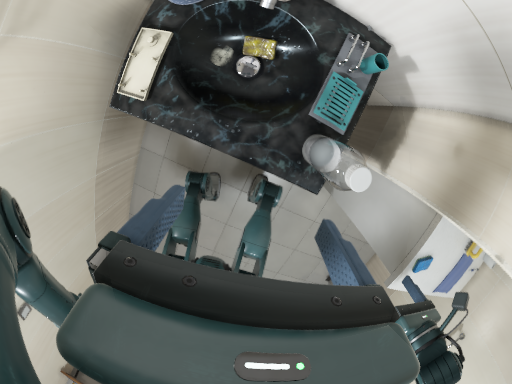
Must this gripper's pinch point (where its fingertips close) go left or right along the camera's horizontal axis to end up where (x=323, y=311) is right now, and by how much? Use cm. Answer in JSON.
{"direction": "right", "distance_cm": 2.4}

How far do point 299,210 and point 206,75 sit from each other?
1.171 metres

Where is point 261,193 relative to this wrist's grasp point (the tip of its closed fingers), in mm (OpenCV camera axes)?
(24, -11, 649)

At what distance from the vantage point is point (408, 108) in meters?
0.584

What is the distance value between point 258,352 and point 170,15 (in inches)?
22.29

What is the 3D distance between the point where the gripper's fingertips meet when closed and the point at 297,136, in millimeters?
321

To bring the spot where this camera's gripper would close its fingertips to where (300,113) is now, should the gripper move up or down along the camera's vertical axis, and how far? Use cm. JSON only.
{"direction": "up", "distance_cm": 19.1}

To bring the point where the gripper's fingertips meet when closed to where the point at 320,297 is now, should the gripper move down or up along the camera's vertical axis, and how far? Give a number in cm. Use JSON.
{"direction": "down", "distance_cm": 1.9}

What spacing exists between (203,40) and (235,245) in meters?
1.422

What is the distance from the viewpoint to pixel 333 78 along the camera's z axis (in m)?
0.362

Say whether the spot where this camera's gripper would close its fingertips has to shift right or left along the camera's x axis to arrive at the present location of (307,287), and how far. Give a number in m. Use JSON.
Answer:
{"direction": "right", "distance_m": 0.020}

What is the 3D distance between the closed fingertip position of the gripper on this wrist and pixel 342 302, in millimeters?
102

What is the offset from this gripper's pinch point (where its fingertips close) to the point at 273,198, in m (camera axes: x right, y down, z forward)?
(0.074, 0.009, 0.652)

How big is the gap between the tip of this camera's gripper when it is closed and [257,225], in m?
0.580

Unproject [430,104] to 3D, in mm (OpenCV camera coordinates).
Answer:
(604, -303, 441)

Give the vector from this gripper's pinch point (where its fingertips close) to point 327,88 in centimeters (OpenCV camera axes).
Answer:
(15.5, -23.9, 21.0)

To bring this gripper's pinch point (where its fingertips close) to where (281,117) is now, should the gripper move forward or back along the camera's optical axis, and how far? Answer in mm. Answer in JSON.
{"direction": "forward", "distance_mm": 264}

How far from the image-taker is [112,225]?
1.183 metres

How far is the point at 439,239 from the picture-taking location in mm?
445

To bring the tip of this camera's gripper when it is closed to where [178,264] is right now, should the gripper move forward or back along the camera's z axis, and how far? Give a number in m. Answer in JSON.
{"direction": "back", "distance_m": 0.094}
